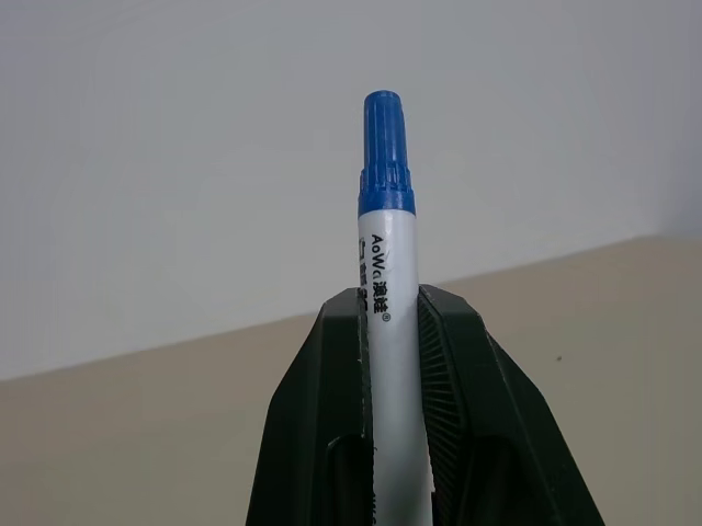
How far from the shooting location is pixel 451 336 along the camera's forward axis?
0.232 feet

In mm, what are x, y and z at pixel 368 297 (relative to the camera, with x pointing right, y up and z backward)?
(4, -7, -93)

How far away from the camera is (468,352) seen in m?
0.07

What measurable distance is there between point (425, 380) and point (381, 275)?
0.02m

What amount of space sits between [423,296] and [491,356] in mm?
26

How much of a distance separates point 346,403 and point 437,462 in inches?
0.90

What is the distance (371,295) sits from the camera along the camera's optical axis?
0.303 feet

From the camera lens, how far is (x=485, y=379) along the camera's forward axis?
2.52 inches

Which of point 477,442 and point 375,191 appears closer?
point 477,442

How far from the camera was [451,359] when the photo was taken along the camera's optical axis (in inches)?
2.66

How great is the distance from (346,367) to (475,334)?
0.074 feet

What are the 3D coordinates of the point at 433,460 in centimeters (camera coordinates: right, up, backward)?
(1.4, -3.3, -7.4)

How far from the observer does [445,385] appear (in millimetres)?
67

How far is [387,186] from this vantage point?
0.10 m

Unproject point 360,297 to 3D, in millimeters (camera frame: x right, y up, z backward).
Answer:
(2, -6, -92)

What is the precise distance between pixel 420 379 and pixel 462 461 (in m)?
0.03

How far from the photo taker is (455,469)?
62 millimetres

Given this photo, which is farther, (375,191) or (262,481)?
(375,191)

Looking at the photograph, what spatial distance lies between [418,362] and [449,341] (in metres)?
0.02

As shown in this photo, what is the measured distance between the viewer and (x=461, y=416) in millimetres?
61
